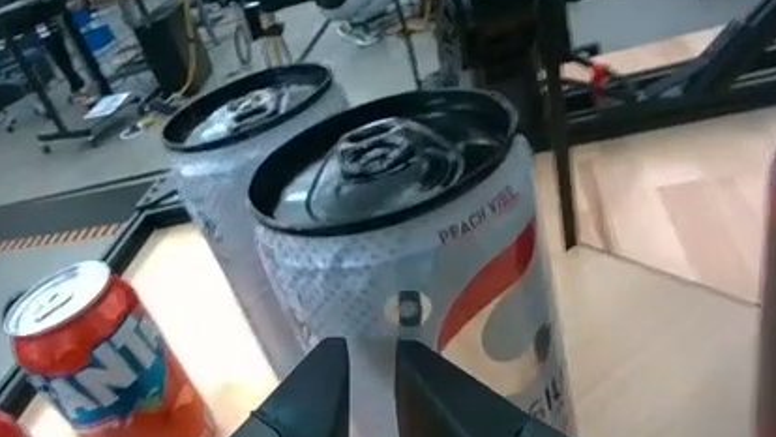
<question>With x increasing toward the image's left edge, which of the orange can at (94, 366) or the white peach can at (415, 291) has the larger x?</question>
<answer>The orange can</answer>
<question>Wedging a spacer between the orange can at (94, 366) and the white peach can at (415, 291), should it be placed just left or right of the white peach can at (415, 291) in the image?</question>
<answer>Left</answer>
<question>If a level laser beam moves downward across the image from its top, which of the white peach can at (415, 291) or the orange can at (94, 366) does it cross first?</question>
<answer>The white peach can</answer>
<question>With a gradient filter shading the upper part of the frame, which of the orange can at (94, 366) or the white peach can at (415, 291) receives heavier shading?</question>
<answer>The white peach can</answer>
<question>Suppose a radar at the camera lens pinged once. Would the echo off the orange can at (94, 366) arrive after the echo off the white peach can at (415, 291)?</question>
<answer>Yes</answer>
